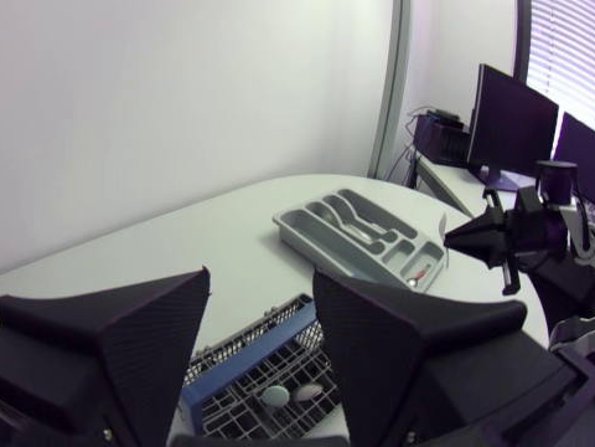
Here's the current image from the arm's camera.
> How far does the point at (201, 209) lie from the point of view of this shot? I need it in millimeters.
730 millimeters
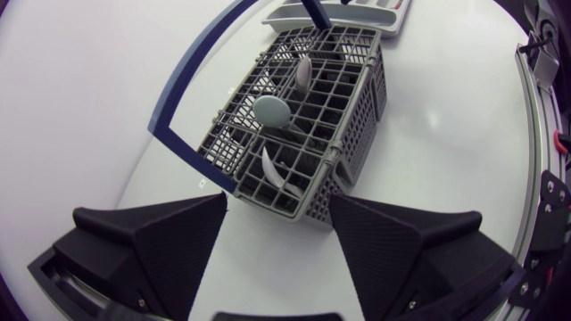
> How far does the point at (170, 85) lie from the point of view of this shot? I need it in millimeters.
111 millimeters
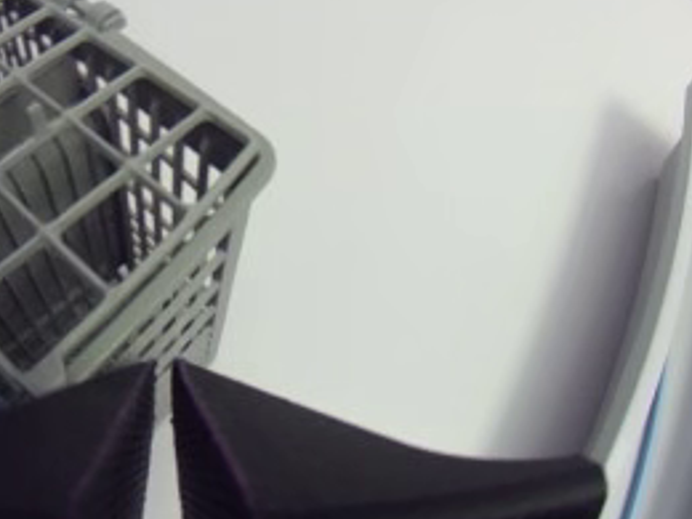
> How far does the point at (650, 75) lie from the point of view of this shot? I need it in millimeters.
364 millimeters
